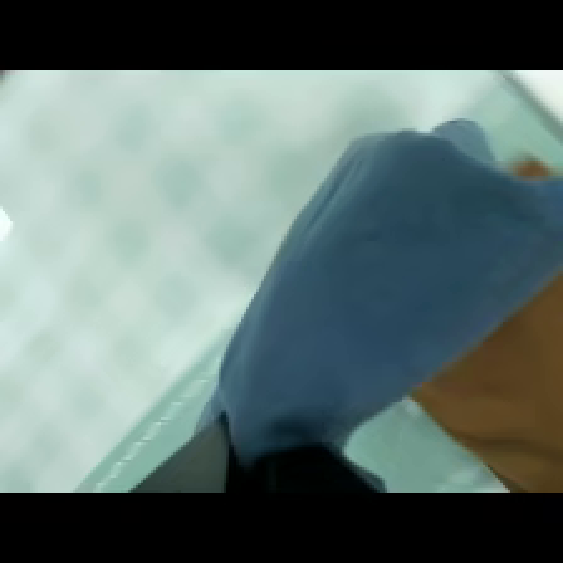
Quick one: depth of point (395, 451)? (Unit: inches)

19.9 inches

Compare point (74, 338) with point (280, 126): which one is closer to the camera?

Point (280, 126)

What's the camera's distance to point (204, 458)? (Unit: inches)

5.8 inches

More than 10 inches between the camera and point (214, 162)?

Yes

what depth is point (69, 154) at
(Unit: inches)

24.2 inches

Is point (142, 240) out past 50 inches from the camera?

No

